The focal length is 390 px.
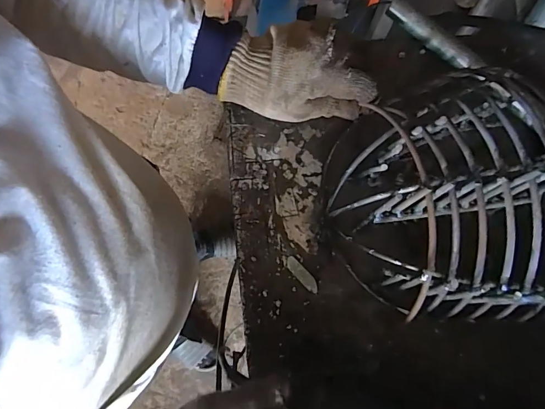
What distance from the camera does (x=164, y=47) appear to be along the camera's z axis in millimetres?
329

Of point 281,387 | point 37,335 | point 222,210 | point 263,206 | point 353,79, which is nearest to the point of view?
point 37,335

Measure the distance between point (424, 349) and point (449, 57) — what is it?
29.5cm

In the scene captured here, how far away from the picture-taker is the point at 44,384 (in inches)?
9.35

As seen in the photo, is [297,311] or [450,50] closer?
[297,311]

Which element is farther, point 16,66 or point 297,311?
point 297,311

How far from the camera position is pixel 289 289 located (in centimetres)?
37.1

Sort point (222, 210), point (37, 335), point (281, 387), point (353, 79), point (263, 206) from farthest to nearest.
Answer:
point (222, 210)
point (263, 206)
point (353, 79)
point (281, 387)
point (37, 335)

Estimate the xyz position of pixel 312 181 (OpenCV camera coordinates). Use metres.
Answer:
(0.041, -0.023, 0.397)

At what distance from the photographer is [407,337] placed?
370 mm

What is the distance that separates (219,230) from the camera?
1.24m

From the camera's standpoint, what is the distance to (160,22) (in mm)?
328

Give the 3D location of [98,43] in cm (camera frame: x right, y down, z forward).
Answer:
(-14.3, -13.1, 32.2)

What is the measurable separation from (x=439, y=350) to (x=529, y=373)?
3.42 inches

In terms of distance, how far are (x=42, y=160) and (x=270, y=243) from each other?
0.21 m

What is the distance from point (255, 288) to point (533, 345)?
268 millimetres

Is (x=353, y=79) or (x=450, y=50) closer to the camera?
(x=353, y=79)

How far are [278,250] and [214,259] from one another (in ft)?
2.92

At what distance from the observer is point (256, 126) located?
0.41m

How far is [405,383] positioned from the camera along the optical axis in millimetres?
354

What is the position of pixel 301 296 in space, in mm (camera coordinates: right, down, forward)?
(27, 87, 372)

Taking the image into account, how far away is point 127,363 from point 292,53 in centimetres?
28.3

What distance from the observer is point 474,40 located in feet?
1.45
